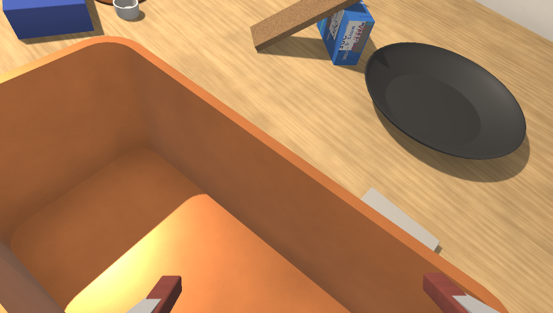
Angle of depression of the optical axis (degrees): 53
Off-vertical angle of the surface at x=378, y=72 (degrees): 58
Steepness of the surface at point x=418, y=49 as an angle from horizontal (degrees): 45
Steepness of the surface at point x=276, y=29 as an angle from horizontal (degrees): 33
